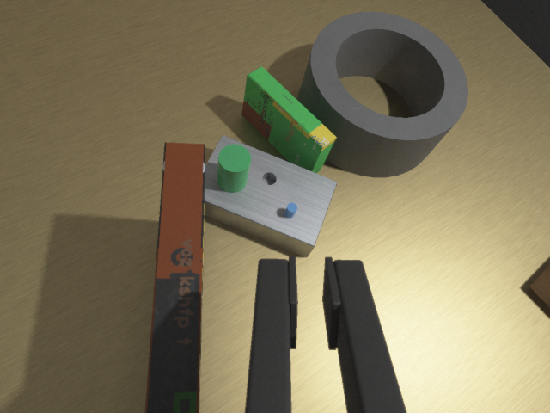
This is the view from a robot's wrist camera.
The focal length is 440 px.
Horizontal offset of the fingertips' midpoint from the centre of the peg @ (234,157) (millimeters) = 94
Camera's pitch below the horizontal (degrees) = 63
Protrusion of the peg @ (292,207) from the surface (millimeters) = 9
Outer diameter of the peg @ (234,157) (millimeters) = 19
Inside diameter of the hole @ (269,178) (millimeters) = 9
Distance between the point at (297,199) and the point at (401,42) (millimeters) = 144
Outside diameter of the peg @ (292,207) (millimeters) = 6
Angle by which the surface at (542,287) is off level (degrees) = 90
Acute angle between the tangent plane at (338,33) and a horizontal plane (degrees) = 0
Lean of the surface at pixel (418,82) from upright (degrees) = 0
